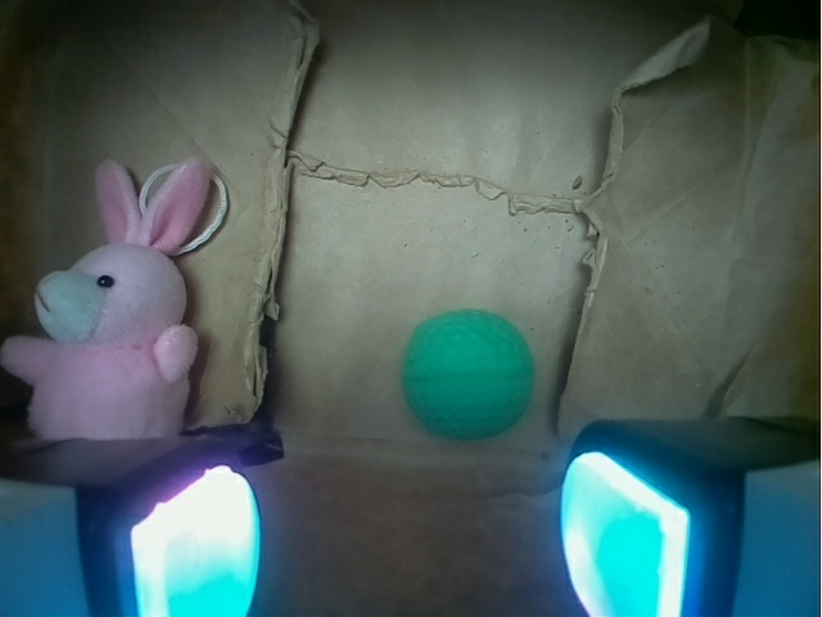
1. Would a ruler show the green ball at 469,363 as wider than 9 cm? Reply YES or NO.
NO
